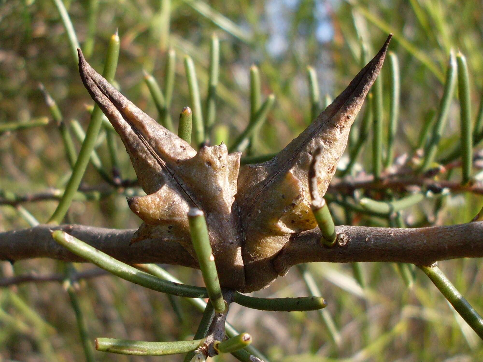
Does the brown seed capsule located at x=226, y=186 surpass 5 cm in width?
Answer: no
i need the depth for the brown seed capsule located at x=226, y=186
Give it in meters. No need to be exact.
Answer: 0.08 m
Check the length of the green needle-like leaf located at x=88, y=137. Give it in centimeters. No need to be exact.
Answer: 3 cm
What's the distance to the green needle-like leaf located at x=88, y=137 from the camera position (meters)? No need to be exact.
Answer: 0.09 m
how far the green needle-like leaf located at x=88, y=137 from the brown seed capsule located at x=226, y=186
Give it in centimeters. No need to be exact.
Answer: 3 cm
